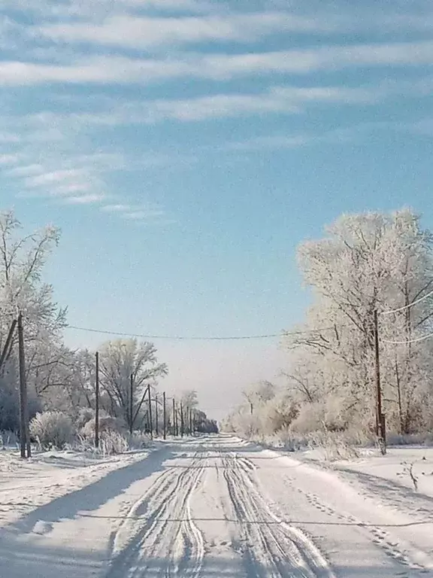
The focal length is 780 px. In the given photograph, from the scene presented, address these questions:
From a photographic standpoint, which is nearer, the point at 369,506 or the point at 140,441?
the point at 369,506

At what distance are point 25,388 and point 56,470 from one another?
748 cm

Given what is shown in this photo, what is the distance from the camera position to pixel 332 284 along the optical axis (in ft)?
144

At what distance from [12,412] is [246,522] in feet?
138

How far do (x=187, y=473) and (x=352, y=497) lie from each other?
9.71 m

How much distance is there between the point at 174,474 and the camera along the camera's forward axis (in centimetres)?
2336

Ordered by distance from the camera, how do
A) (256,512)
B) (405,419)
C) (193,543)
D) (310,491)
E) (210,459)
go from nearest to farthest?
1. (193,543)
2. (256,512)
3. (310,491)
4. (210,459)
5. (405,419)

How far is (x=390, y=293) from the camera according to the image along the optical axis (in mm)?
42719

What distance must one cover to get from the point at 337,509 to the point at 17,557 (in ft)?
21.4

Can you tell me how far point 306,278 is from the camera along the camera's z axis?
4694cm

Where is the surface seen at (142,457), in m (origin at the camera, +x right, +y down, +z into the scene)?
(-3.33, 7.57, 34.94)

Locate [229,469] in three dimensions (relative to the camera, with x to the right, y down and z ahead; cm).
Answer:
(44, 598, 2577)

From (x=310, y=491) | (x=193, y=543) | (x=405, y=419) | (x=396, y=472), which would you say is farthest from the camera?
(x=405, y=419)

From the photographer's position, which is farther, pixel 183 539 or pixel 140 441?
pixel 140 441

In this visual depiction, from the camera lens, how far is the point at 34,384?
59469mm

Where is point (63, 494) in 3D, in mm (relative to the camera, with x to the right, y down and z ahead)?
(-3090, 4138, 15672)

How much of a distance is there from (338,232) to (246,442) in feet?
96.2

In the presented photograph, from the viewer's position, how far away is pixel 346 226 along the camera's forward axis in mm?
45594

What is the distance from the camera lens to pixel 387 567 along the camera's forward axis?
26.4ft

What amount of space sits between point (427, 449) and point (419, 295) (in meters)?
13.4

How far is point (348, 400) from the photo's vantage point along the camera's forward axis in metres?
42.6

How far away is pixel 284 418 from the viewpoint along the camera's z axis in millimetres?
70000

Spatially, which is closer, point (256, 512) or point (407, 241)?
point (256, 512)
